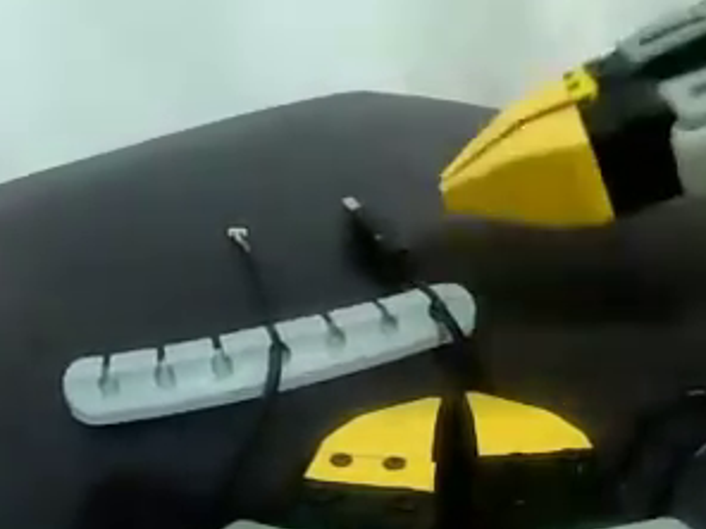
| point (664, 489) depth from viewpoint (mm) | 96 |
| range to point (294, 401) (mm) | 138 |
| distance from camera to point (311, 32) (mm) | 424 |
| point (115, 91) depth (from camera) (mm) | 329 |
| point (89, 341) camera range (mm) | 159 |
| point (649, 334) range from camera (mm) | 146 |
